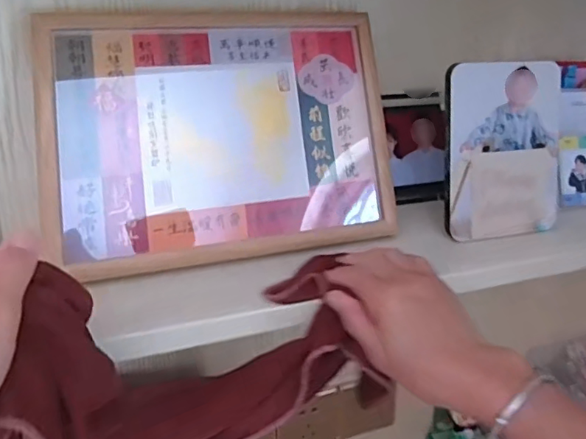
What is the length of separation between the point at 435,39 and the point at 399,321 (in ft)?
1.174

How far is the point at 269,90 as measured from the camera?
51.1 centimetres

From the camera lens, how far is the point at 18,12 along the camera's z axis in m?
0.462

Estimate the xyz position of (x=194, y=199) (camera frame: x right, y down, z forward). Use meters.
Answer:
(-0.089, -0.021, 0.497)

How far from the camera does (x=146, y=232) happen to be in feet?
1.589

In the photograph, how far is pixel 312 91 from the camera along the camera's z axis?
0.525 metres

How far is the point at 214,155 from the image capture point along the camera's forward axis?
1.639 feet

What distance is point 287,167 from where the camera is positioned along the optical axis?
1.702ft

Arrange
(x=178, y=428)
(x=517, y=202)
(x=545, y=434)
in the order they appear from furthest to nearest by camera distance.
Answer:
(x=517, y=202) → (x=178, y=428) → (x=545, y=434)

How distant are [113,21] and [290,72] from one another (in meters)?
0.173

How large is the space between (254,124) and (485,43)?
313 millimetres

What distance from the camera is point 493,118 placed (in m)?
0.508

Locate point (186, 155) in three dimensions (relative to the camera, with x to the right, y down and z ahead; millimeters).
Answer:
(-97, -62, 494)

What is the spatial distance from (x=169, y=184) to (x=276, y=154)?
10.3cm

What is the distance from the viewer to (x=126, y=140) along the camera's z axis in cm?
47.9

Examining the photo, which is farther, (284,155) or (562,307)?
(562,307)

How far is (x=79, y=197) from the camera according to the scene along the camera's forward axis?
0.470 meters

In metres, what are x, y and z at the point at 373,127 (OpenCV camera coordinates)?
(0.082, -0.094, 0.524)

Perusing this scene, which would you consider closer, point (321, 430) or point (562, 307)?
point (321, 430)

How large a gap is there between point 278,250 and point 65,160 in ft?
0.667

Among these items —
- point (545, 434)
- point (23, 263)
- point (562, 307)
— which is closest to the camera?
point (23, 263)

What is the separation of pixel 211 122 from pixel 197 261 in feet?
0.417

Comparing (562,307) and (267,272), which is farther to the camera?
(562,307)
